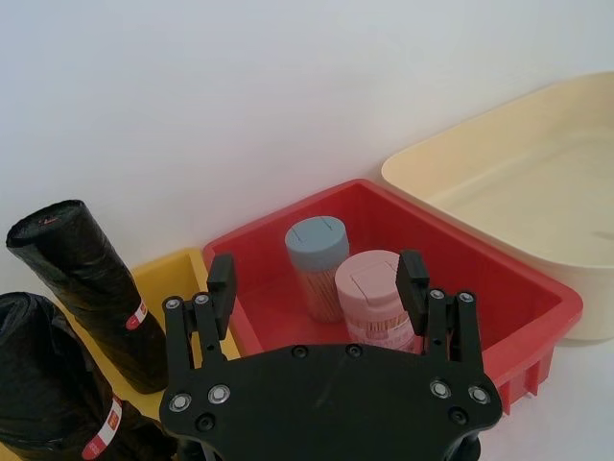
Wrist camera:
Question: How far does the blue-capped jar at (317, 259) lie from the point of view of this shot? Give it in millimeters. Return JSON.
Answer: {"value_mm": 299}

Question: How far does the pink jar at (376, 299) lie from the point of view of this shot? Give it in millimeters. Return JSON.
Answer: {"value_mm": 238}

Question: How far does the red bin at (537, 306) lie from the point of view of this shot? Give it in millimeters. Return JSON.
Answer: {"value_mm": 241}

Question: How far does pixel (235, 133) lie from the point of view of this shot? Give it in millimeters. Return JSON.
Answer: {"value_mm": 346}

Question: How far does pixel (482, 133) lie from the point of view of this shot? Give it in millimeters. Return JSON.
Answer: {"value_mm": 470}

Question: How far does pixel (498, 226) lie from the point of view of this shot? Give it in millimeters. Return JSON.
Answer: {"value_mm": 404}

